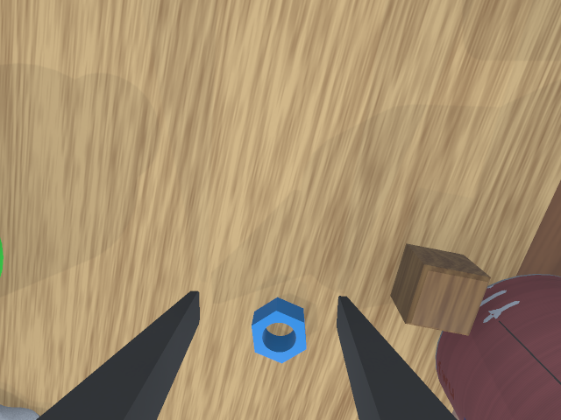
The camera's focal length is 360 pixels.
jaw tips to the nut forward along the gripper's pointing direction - 5 mm.
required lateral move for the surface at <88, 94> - Left.
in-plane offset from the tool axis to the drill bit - 107 mm to the left, 55 mm down.
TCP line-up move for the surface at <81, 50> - 61 mm to the left, 88 mm up.
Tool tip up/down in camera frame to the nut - Down.
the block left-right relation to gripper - Right.
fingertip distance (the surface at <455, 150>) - 85 mm.
